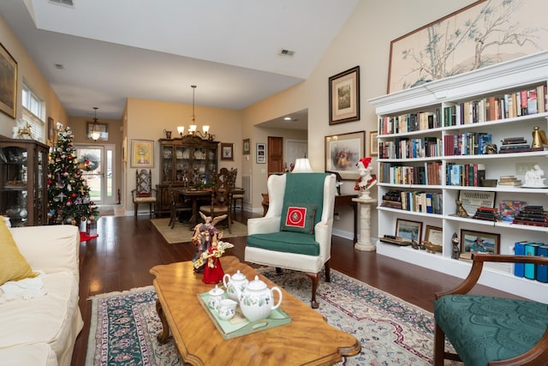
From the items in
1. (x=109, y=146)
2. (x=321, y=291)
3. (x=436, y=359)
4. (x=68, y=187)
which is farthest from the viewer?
(x=109, y=146)

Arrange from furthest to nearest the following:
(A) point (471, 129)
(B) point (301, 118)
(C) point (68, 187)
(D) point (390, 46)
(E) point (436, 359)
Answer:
(B) point (301, 118), (C) point (68, 187), (D) point (390, 46), (A) point (471, 129), (E) point (436, 359)

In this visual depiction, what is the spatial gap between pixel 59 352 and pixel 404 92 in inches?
148

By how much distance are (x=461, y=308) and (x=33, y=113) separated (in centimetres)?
659

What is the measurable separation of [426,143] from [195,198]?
3.97 meters

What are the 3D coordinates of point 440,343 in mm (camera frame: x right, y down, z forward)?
(839, 806, 1486)

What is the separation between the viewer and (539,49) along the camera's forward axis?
2.65 metres

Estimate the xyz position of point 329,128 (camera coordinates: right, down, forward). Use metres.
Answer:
(0.97, -0.96, 5.18)

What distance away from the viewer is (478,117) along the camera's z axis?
2918mm

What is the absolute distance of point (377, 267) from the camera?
3.35 metres

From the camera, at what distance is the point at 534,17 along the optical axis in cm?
269

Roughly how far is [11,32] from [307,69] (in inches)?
170

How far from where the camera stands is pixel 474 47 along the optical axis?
312 cm

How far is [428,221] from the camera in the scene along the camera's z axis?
11.9 ft

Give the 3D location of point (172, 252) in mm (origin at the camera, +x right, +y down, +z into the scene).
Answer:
(-1346, 920, 3914)

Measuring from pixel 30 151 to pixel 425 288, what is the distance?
4.36m

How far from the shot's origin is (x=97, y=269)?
10.6 ft

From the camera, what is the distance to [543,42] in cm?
262

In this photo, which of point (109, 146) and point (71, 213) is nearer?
point (71, 213)

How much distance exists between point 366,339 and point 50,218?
203 inches

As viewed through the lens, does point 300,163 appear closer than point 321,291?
No

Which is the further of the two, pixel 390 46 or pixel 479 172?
pixel 390 46

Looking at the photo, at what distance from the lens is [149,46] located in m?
4.23
